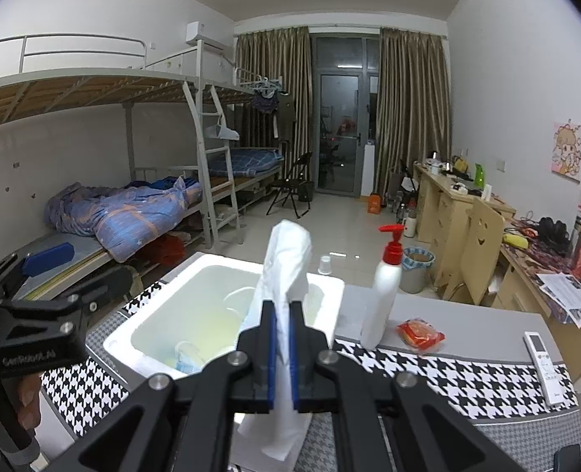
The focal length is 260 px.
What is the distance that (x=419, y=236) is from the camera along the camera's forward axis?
2463 millimetres

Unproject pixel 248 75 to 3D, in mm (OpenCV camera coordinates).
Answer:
(-636, -2521, 3398)

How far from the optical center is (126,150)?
6.978 feet

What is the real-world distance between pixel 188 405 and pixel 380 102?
3853 mm

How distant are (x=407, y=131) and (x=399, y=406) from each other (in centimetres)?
383.0

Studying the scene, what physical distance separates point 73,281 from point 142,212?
58.4cm

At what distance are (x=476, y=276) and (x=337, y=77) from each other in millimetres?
3521

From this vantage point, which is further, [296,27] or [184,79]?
[296,27]

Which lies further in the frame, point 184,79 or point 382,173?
point 382,173

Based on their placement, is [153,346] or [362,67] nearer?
[153,346]

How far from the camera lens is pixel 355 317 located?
0.439 m

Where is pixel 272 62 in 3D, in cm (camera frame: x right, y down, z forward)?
(-26.0, -270.4, 329.9)

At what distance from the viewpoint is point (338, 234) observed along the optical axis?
262.3cm

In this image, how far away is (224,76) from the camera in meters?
3.363

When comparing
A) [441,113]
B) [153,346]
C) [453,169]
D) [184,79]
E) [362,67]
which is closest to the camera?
[153,346]

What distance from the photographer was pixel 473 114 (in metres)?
2.078

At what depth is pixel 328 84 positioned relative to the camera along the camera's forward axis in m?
3.395

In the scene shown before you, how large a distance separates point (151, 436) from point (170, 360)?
0.690 ft

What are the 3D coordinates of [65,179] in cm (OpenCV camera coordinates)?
(-191.8, -50.4, 151.1)

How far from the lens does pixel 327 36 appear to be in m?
3.045

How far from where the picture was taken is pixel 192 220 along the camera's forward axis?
7.951 feet

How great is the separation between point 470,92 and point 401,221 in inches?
72.63

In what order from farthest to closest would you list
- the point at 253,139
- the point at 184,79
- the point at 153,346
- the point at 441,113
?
the point at 253,139 > the point at 441,113 > the point at 184,79 > the point at 153,346
